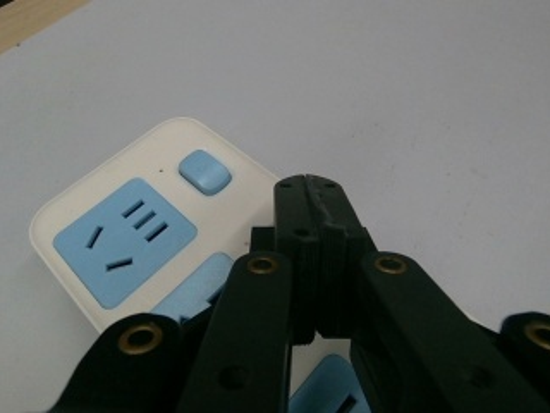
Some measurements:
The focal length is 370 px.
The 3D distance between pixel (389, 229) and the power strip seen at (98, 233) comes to 0.10 m.
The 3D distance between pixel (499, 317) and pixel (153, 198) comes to 0.12 m.
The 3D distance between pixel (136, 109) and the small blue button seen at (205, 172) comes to 0.08 m.
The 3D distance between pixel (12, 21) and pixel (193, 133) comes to 0.23 m.
